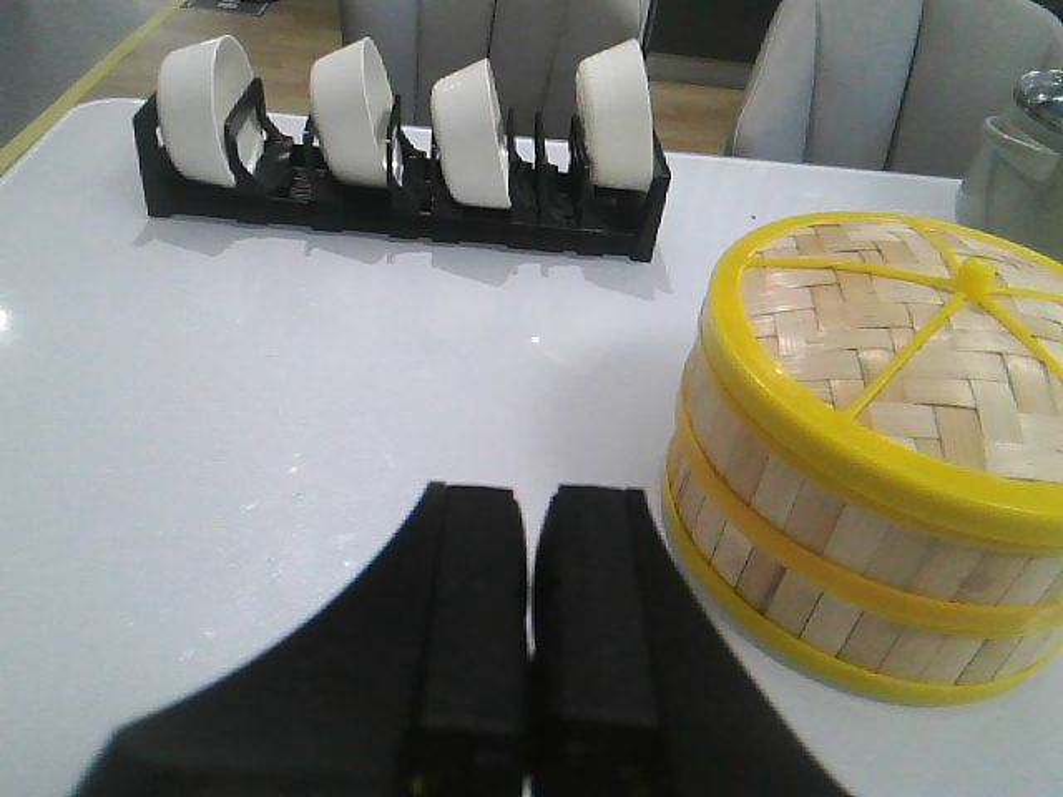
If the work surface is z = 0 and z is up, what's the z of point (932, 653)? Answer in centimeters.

4.0 cm

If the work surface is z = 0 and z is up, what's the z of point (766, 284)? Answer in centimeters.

14.5 cm

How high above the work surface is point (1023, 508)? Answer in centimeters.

13.8 cm

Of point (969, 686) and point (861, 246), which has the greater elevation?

Point (861, 246)

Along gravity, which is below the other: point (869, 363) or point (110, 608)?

Point (110, 608)

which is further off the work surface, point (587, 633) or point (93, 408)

Point (587, 633)

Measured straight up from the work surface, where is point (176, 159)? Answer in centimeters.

4.8 cm

